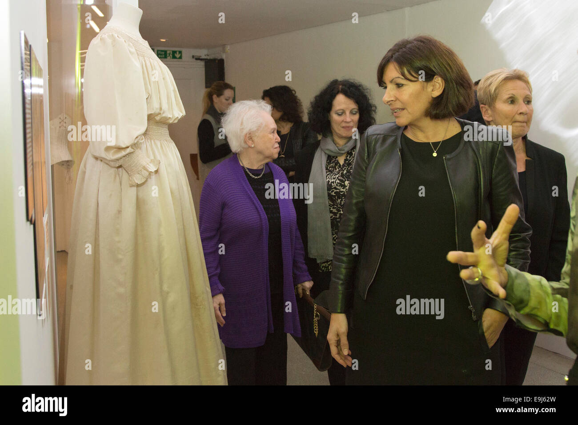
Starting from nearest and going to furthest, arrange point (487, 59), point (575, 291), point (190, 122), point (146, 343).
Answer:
point (575, 291)
point (146, 343)
point (487, 59)
point (190, 122)

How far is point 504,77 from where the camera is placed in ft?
7.80

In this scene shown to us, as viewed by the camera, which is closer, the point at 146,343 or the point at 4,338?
the point at 4,338

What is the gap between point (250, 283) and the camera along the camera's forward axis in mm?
2312

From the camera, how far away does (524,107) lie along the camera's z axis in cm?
229

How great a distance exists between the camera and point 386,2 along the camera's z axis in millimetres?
4902

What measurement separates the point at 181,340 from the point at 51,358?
475mm

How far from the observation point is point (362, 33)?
5543 millimetres

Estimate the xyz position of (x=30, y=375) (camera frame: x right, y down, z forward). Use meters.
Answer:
(-0.54, 0.34, 1.12)

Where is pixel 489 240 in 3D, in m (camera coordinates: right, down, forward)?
(0.40, 0.06, 1.08)

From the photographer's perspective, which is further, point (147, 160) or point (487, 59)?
point (487, 59)

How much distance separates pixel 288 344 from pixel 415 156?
2.61 meters

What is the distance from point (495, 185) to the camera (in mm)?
1597

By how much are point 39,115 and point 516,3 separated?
3.72 metres

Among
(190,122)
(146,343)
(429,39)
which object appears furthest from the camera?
(190,122)

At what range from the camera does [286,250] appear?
2.39 m

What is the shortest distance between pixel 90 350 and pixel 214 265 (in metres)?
0.62

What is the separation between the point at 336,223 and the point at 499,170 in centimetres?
109

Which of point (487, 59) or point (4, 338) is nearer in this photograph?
point (4, 338)

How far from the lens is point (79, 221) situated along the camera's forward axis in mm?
1918

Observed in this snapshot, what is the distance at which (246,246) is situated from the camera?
2.30 m

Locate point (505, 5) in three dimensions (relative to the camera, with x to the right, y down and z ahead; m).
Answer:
(1.66, -1.59, 4.10)

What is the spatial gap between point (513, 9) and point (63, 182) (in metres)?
3.44
